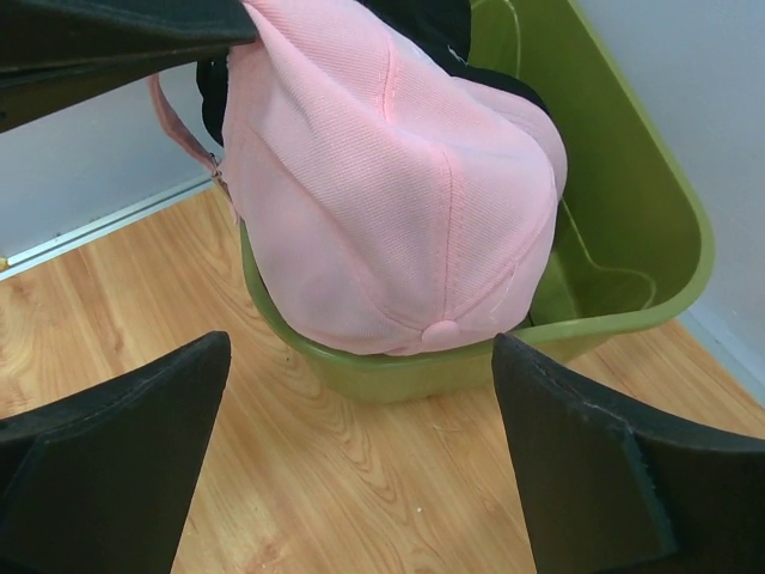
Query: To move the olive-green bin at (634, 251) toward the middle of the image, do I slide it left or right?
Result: left
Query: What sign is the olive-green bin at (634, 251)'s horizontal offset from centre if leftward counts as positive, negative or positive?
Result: negative
